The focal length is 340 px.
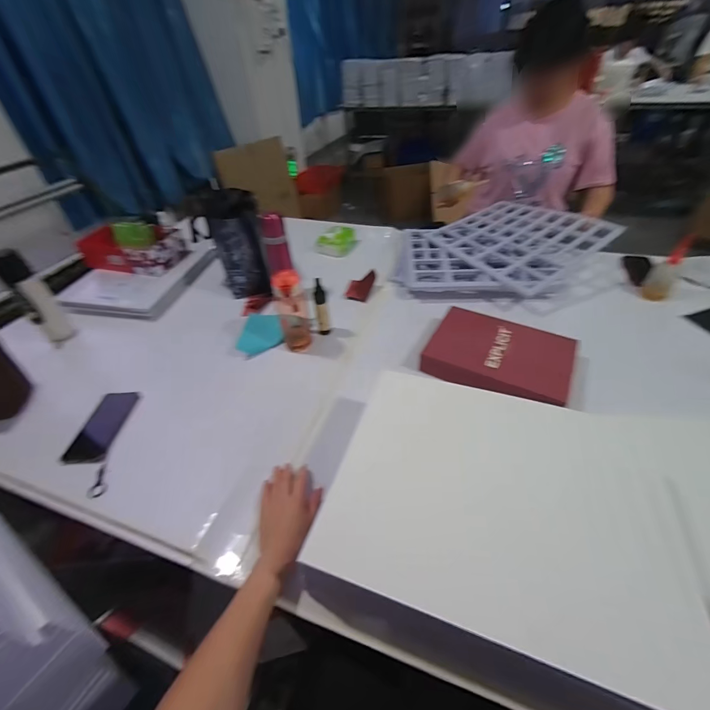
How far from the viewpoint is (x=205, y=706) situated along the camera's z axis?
1.064 feet

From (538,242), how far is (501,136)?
49.6cm

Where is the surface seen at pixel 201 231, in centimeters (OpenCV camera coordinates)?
(-46.6, -37.4, 102.2)

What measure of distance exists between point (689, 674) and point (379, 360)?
26.99 inches

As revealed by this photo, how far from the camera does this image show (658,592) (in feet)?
1.56

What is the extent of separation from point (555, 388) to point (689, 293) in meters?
0.71

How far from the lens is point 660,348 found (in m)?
0.80

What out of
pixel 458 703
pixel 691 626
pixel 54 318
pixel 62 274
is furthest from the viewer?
pixel 62 274

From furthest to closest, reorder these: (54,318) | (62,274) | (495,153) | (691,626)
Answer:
(495,153) → (62,274) → (54,318) → (691,626)

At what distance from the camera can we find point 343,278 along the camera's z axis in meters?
1.26

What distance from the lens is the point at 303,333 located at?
881 millimetres

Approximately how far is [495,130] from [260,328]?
3.704 feet

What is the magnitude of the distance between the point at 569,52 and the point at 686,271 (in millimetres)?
755

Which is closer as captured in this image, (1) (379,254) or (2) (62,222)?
(1) (379,254)

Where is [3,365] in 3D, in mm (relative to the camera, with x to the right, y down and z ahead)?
(-836, 26, 804)

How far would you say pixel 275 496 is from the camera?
548 mm

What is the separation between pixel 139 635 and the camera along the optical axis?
0.86 metres

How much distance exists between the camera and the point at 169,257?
113.3cm

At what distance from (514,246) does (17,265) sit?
4.513 ft

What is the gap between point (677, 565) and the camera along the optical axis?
465 mm

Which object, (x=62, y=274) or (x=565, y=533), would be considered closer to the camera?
(x=565, y=533)

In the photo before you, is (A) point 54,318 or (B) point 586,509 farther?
(A) point 54,318

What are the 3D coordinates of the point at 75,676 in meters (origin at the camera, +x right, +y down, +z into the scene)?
(-0.351, 0.403, 0.424)
